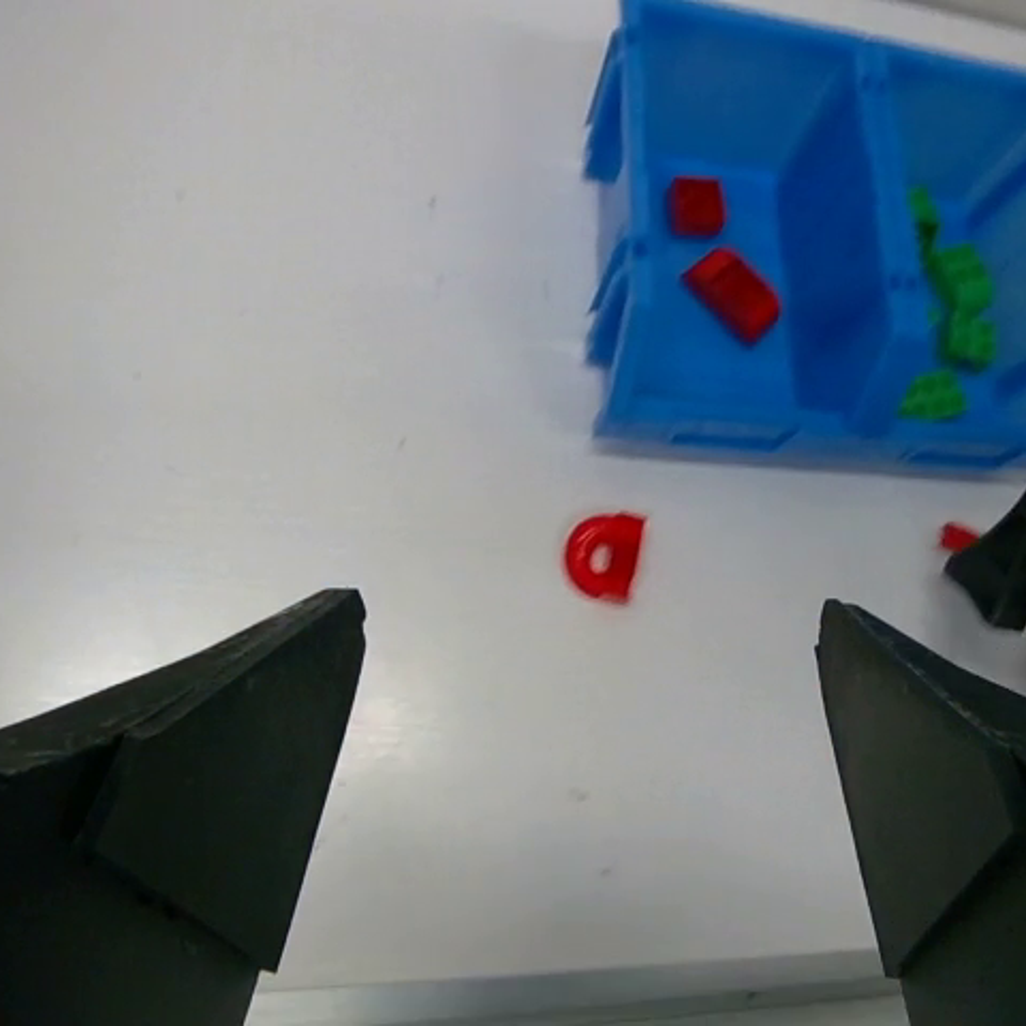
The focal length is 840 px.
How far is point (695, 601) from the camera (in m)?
0.48
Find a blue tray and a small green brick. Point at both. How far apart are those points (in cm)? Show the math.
Blue tray: pixel (817, 122), depth ≈ 52.8 cm
Small green brick: pixel (935, 396), depth ≈ 54.9 cm
Offset across the image ≈ 18.9 cm
Depth offset = 54.9 − 52.8 = 2.1 cm
Distance = √(offset across the image² + depth offset²) = √(18.9² + 2.1²) = 19.0 cm
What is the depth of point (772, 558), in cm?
49.9
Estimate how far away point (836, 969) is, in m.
0.44
